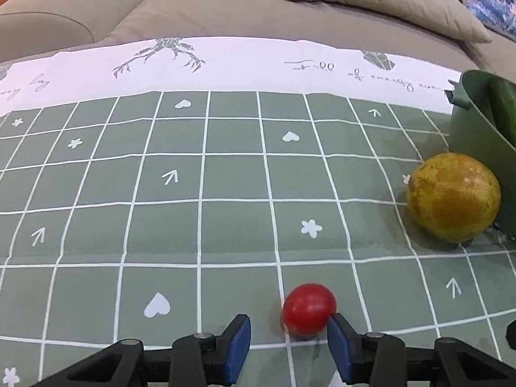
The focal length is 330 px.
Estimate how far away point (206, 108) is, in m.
0.286
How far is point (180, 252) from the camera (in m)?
0.198
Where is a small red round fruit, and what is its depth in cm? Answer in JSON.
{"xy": [310, 305], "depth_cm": 16.6}
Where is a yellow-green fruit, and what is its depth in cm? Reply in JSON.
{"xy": [454, 194], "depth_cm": 19.2}
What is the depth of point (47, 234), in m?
0.188
